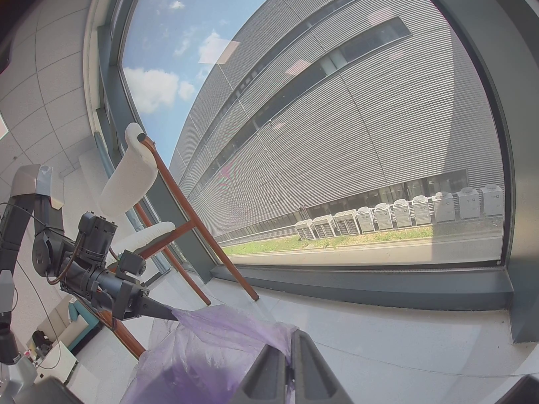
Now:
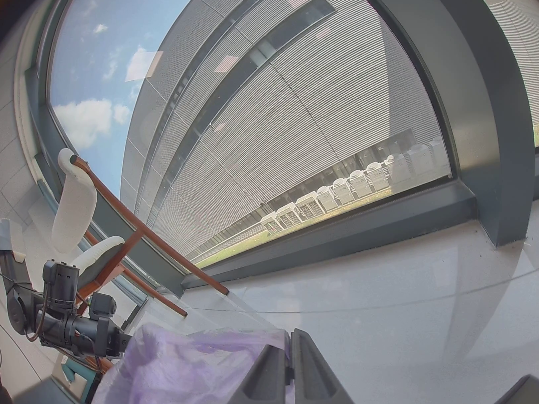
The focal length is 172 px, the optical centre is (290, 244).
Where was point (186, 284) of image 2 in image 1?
[215, 273]
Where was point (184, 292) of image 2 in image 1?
[211, 279]
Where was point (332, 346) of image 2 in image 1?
[345, 384]
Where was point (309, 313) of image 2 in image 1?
[332, 348]
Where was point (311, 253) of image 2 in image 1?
[348, 293]
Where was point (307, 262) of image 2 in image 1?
[341, 298]
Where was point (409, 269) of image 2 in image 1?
[431, 339]
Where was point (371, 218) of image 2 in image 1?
[413, 280]
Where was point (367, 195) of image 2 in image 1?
[415, 254]
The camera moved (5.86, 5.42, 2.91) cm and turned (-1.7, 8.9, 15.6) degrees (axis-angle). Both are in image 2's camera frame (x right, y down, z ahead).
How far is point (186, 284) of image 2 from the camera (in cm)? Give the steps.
Match in image 1: (215, 273)
Lens distortion: too large to triangulate
Depth by eye ≈ 97.4 cm
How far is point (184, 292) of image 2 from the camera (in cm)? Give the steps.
Match in image 1: (211, 279)
Lens distortion: too large to triangulate
Depth by eye ≈ 101.1 cm
